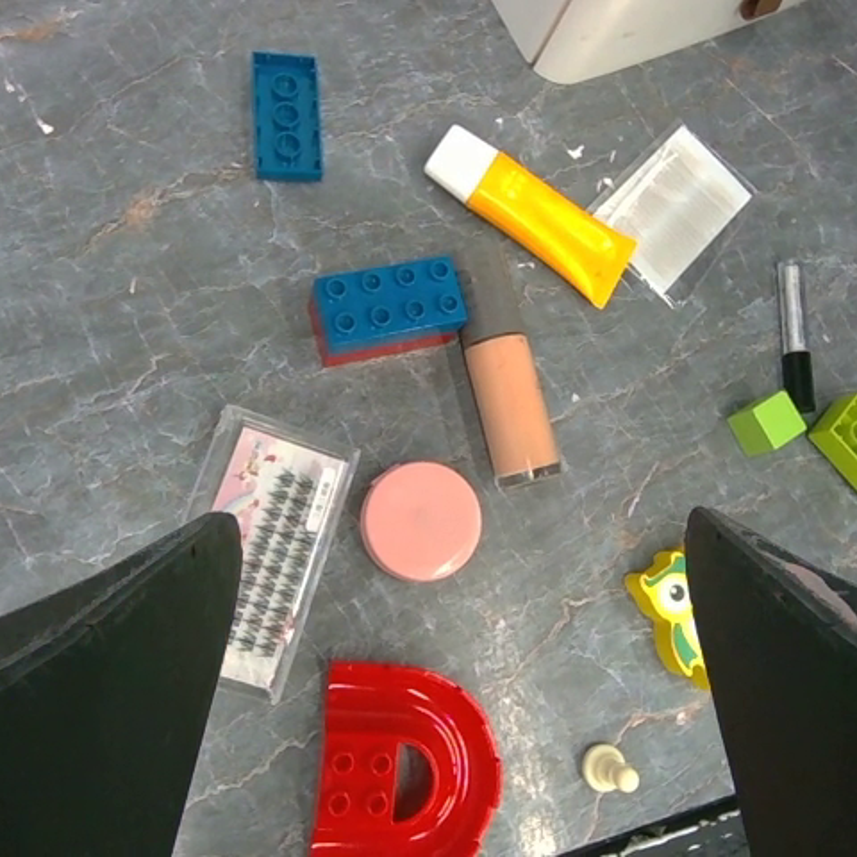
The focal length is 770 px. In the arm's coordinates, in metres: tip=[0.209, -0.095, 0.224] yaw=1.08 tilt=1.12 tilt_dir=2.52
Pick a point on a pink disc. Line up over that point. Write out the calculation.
Pink disc: at (422, 516)
Where the gripper would land: (341, 571)
Gap right in the picture ~ 0.035 m
Gap up in the picture ~ 0.024 m
Picture right, in the arm's axes = (cos(yaw), sin(yaw)) = (cos(1.08), sin(1.08)) = (0.471, 0.882)
Picture up, in the arm's axes = (-sin(yaw), cos(yaw)) = (-0.882, 0.471)
Move = gap right * picture right + gap up * picture up = 0.035 * (0.471, 0.882) + 0.024 * (-0.882, 0.471) = (-0.005, 0.042) m
New position = tip + move = (0.209, -0.095) + (-0.005, 0.042) = (0.204, -0.053) m
Distance to move = sqrt((-0.005)**2 + 0.042**2) = 0.042 m
Already lined up (within 0.02 m)? 0.042 >= 0.02, so no
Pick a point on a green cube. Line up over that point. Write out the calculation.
Green cube: at (770, 424)
Where the gripper would land: (341, 571)
Gap right in the picture ~ 0.219 m
Gap up in the picture ~ 0.075 m
Picture right, in the arm's axes = (cos(yaw), sin(yaw)) = (cos(1.08), sin(1.08)) = (0.471, 0.882)
Picture up, in the arm's axes = (-sin(yaw), cos(yaw)) = (-0.882, 0.471)
Move = gap right * picture right + gap up * picture up = 0.219 * (0.471, 0.882) + 0.075 * (-0.882, 0.471) = (0.037, 0.228) m
New position = tip + move = (0.209, -0.095) + (0.037, 0.228) = (0.246, 0.133) m
Distance to move = sqrt(0.037**2 + 0.228**2) = 0.231 m
Already lined up (within 0.02 m)? 0.231 >= 0.02, so no
